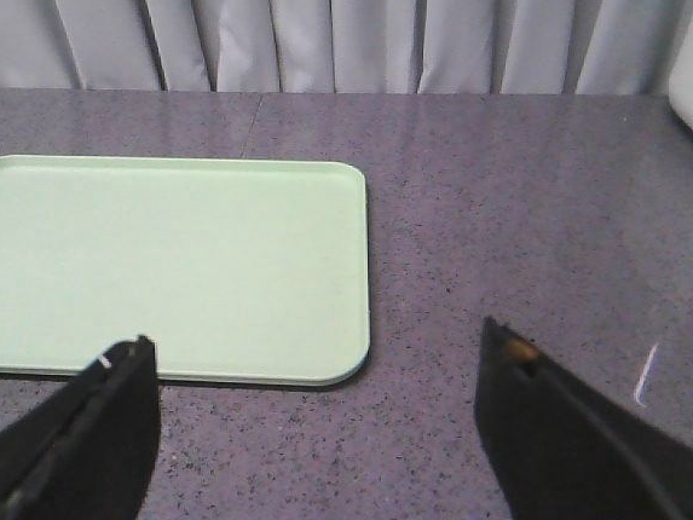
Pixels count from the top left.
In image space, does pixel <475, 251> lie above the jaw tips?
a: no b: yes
b

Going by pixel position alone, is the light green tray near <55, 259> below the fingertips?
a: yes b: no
b

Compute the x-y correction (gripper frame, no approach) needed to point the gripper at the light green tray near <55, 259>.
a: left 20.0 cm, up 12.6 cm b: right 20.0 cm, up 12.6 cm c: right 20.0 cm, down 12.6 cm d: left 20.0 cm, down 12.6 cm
d

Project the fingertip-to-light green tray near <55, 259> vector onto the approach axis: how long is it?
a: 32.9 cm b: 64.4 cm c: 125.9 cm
a

